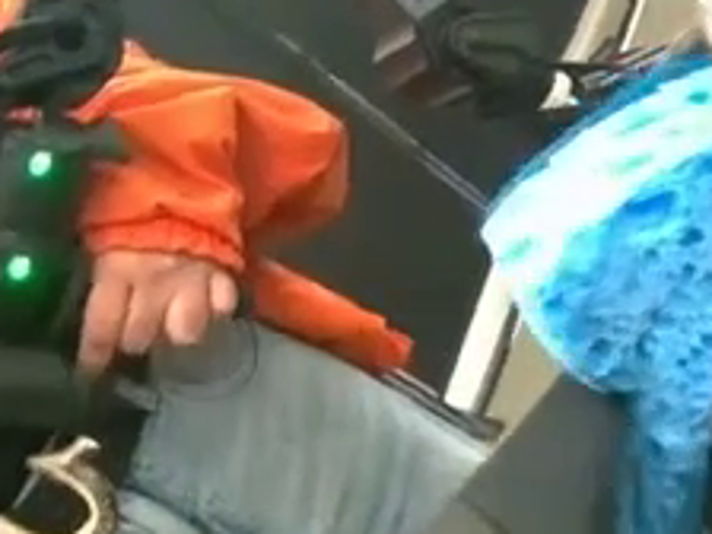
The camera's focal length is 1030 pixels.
- State how much farther from the camera pixel <437, 449> is than pixel <659, 494>. [centimeters] Format: JSON
- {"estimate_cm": 78.5}
- State how much farther from the camera pixel <446, 246> is than pixel <239, 446>. [centimeters] Format: JSON
- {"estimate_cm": 182.1}
- State how much farther from the camera pixel <376, 281> is than pixel <516, 500>. [centimeters] Format: JSON
- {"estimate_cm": 242.5}
- How far is pixel <669, 205> from me, looking through this camera? [centimeters] Format: JSON
- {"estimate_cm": 9.1}
- Estimate, in the real 3D scene, the distance from pixel <659, 494> to pixel <446, 246>. [centimeters] Format: JSON
- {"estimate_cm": 248.9}
